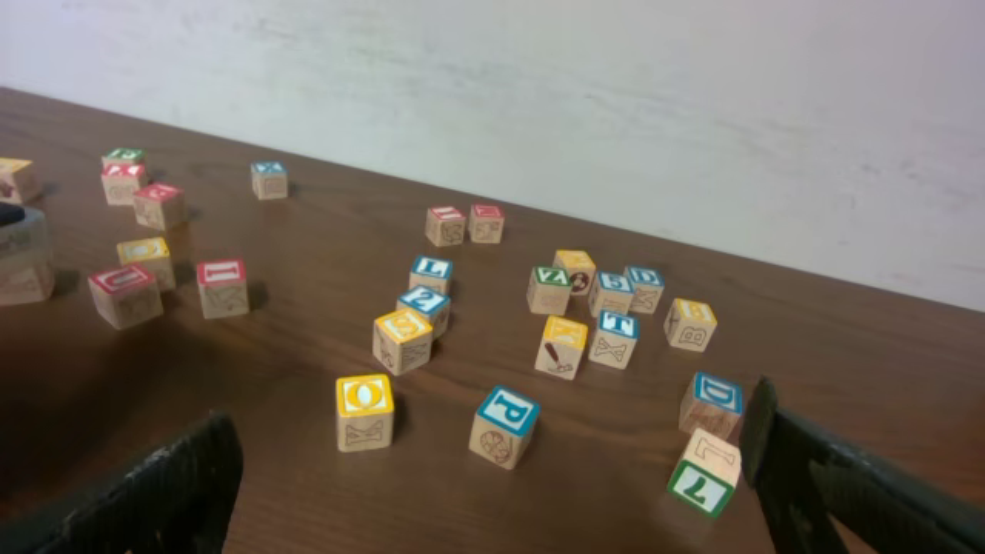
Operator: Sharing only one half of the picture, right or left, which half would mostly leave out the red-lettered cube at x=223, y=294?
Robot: Right
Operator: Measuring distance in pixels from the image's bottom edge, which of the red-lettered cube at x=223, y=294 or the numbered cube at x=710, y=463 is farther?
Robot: The red-lettered cube
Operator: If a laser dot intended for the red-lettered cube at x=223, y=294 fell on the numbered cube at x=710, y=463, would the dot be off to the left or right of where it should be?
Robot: Right
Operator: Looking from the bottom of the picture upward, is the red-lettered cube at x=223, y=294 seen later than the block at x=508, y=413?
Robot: Yes
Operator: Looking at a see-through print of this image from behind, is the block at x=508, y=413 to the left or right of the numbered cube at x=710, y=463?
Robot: Right
